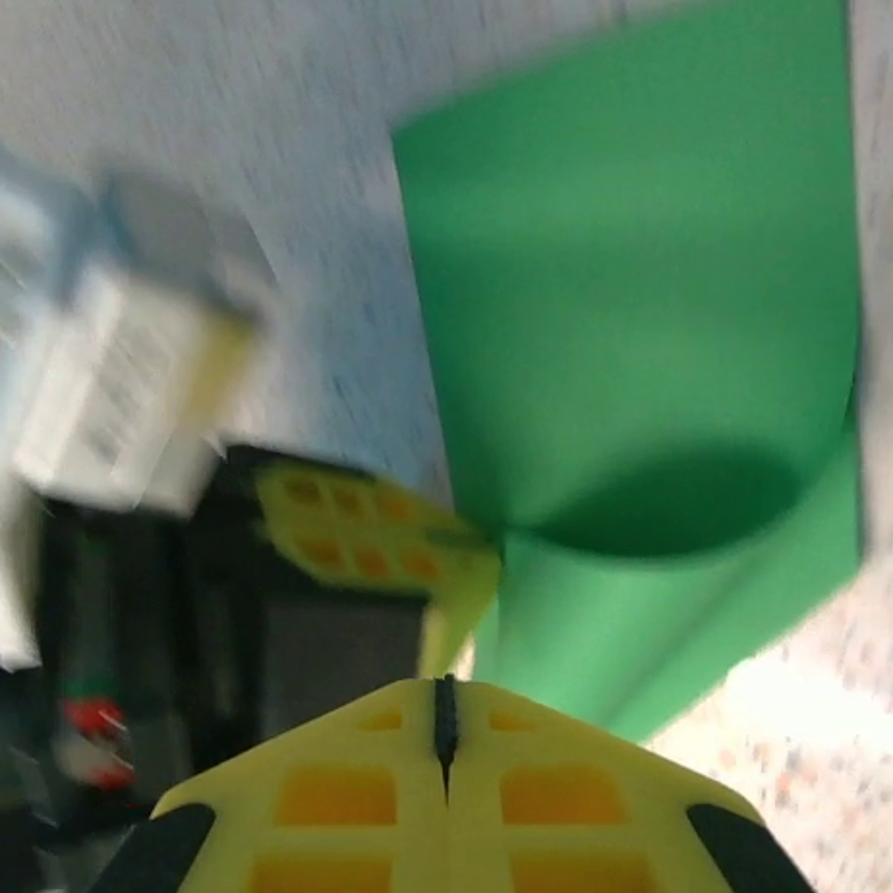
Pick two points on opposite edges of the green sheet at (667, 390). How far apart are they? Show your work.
Physical size ≈ 13.1 cm
Opposite edges: (612, 32), (713, 681)
Apparent size = √((713 - 612)² + (681 - 32)²) = 657 px
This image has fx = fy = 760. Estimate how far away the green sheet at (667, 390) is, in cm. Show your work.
Distance = focal length × physical size / apparent size = 760 × 13.1 / 657 = 15.2 cm
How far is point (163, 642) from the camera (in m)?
0.127
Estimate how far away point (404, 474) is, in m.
0.213
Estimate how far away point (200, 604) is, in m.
0.139
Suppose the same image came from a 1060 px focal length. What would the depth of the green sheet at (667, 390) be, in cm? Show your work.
Distance = focal length × physical size / apparent size = 1060 × 13.1 / 657 = 21.1 cm
